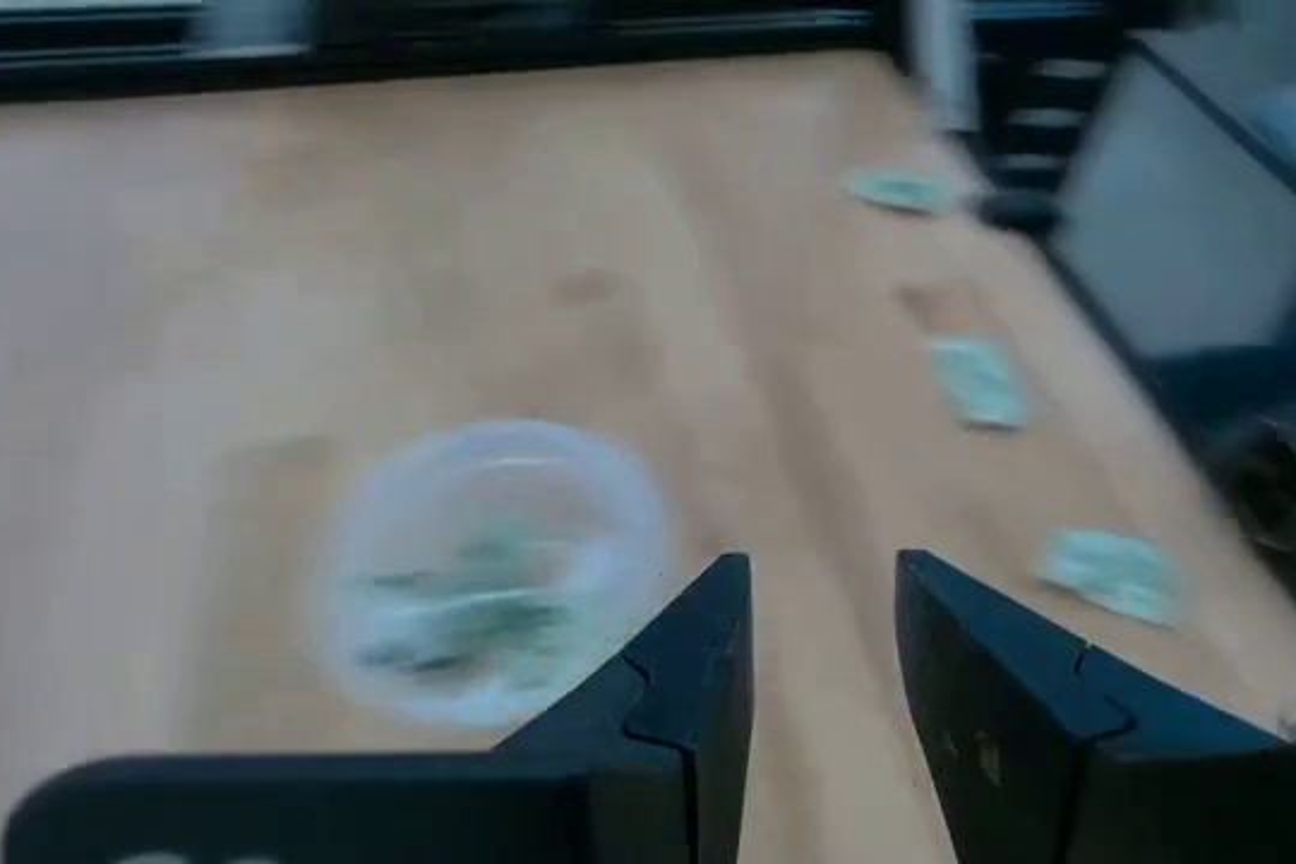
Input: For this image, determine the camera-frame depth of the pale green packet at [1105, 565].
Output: Around 32.4 centimetres
